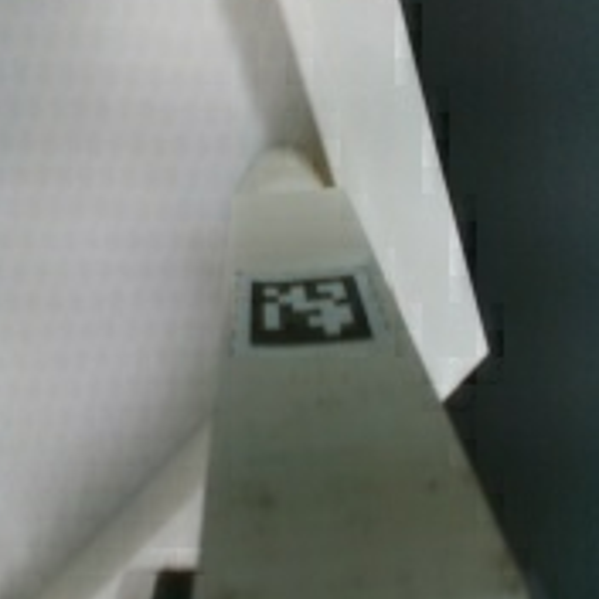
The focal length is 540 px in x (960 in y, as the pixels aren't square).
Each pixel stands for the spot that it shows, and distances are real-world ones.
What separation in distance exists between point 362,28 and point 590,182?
9.9cm

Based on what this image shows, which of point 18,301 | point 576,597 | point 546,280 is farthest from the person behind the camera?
point 576,597

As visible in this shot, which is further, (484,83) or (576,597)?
(576,597)

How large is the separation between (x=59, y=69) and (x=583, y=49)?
0.17 meters

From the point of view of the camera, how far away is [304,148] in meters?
0.17

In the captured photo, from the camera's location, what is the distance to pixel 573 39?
0.18m

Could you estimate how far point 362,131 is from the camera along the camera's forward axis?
0.490 feet

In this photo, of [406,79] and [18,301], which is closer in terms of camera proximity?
[406,79]

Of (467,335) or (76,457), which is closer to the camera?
(467,335)

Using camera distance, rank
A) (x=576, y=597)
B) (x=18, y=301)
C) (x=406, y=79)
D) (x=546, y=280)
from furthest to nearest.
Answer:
(x=576, y=597), (x=546, y=280), (x=18, y=301), (x=406, y=79)

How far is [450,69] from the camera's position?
17.8cm

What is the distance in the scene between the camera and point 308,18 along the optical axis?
5.60 inches

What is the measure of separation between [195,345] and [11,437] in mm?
65

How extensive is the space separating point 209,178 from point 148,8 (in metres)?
0.03

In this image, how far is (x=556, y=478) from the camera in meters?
0.21

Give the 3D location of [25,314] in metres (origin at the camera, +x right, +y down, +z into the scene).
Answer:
(-0.090, 0.003, 0.175)

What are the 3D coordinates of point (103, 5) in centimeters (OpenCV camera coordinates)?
(-5.8, -4.9, 16.1)

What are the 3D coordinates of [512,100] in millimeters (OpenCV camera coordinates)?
(71, -37, 182)

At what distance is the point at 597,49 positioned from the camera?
0.599ft

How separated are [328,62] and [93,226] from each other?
8.2 cm

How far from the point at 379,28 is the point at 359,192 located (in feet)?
0.08

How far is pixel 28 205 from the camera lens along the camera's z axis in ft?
0.55

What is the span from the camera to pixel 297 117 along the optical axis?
0.17 m
